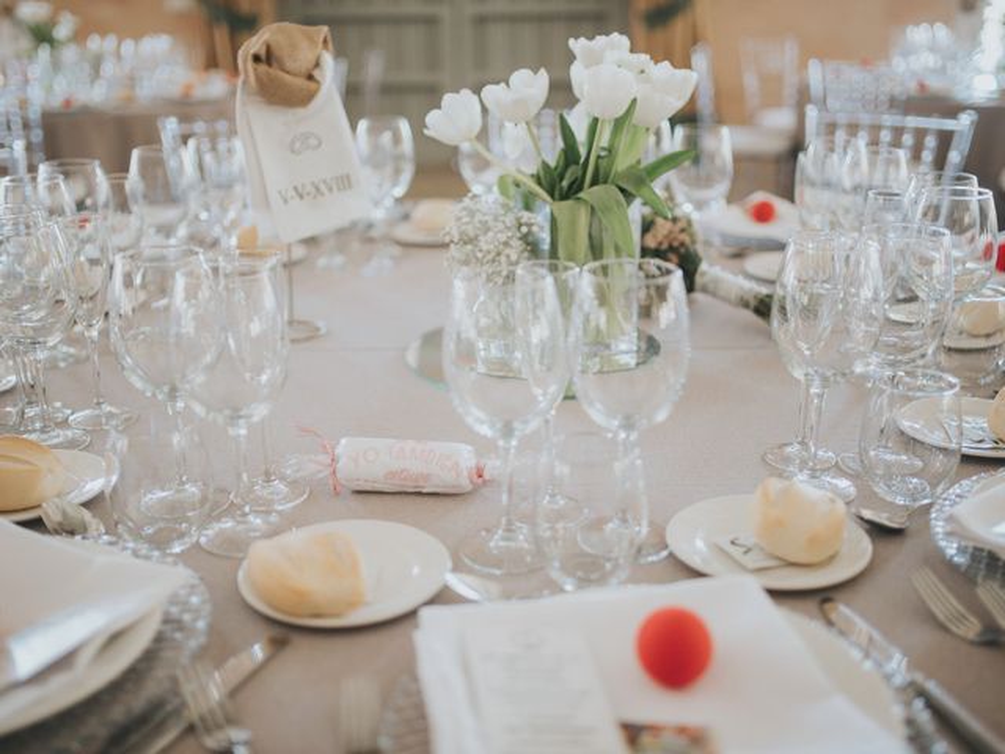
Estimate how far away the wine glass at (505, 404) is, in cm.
98.2
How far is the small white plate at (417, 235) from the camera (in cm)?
240.2
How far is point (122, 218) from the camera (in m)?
1.770
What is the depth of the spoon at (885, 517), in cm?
106.4
